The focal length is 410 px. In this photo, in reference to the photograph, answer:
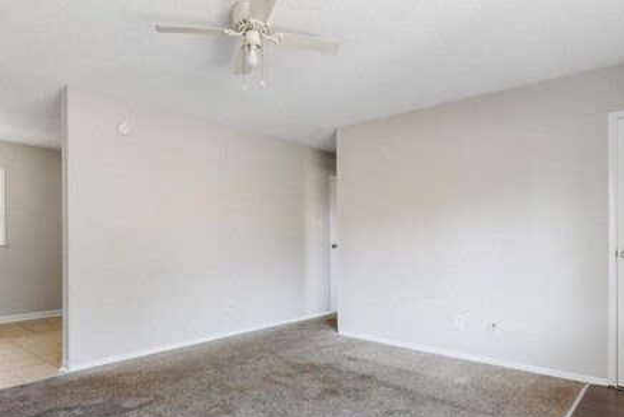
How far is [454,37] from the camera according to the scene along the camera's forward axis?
2.81 m

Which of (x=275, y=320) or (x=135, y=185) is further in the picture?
(x=275, y=320)

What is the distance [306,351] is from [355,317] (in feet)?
2.90

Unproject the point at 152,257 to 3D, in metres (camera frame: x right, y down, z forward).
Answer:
(-1.62, 0.51, 4.15)

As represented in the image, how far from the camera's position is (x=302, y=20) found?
8.56 ft

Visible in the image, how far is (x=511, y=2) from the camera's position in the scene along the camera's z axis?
239 centimetres

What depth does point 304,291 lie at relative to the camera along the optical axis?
18.6 ft

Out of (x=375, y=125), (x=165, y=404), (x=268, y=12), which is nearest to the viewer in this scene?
(x=268, y=12)

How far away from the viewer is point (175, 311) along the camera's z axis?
4280 mm

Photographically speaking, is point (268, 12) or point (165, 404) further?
point (165, 404)

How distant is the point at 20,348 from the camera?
428 centimetres

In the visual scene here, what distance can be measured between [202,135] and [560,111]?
3513 mm

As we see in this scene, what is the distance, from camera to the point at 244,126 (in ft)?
16.4

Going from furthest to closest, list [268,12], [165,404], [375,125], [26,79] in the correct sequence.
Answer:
1. [375,125]
2. [26,79]
3. [165,404]
4. [268,12]

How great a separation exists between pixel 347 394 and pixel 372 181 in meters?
2.47

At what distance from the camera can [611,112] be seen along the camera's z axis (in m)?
3.15

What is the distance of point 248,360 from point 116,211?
6.17ft

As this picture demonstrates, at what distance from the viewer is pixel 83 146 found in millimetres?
3728

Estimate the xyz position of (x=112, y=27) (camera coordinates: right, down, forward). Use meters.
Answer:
(-1.25, -1.11, 2.70)

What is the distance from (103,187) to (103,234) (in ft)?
1.43

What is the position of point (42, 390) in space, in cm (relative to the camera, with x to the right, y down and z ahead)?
(-206, 140, 304)

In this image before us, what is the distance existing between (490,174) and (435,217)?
2.12ft

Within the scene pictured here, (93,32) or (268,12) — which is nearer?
(268,12)
